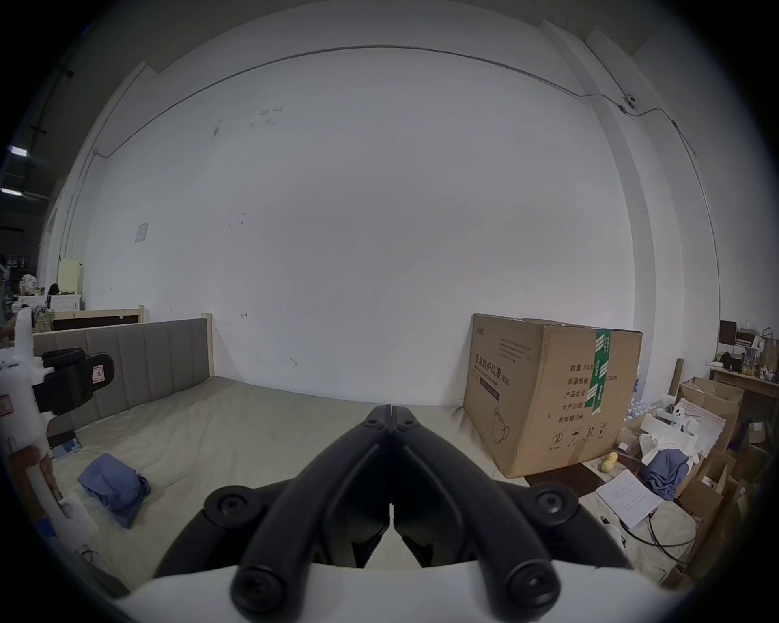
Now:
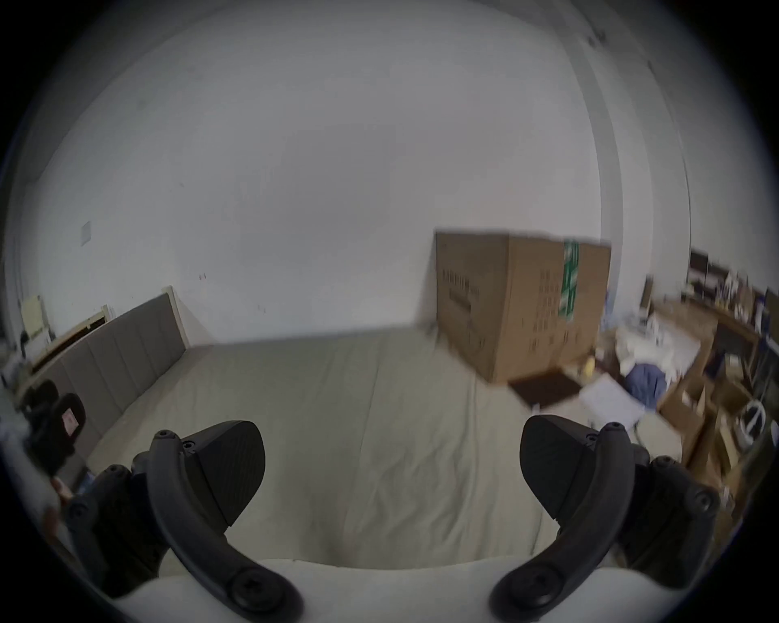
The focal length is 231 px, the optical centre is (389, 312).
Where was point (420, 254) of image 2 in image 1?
[456, 337]
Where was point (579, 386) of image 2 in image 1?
[599, 483]
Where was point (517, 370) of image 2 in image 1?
[537, 463]
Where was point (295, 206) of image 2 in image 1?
[345, 272]
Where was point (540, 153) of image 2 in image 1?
[579, 241]
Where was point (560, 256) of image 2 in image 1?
[592, 347]
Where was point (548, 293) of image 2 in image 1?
[577, 384]
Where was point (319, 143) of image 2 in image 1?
[376, 217]
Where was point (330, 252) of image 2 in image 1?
[370, 322]
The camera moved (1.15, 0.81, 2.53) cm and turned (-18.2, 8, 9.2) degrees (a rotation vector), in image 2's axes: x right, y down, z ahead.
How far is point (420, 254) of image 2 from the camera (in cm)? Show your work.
In image 1: (456, 337)
Lens distortion: small
Without the rotation = (456, 337) rotated by (18.2, -8, -9.2) degrees = (420, 255)
Shift in y = 255 - 254 = 1 px, too small to triangulate
Depth ≈ 113.4 cm
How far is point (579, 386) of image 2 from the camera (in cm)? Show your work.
In image 1: (599, 483)
Lens distortion: too large to triangulate
Depth ≈ 59.5 cm
